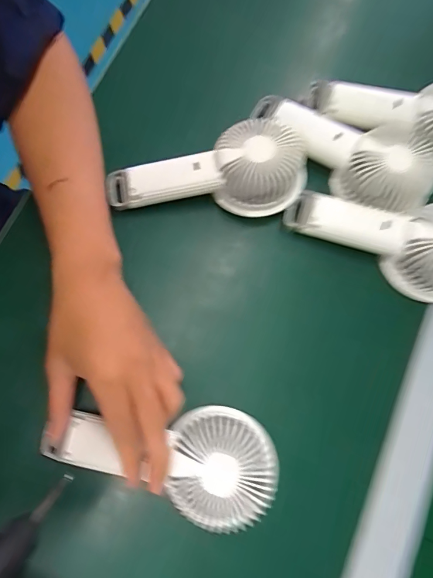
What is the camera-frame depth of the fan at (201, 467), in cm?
29.5
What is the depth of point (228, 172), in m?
0.32
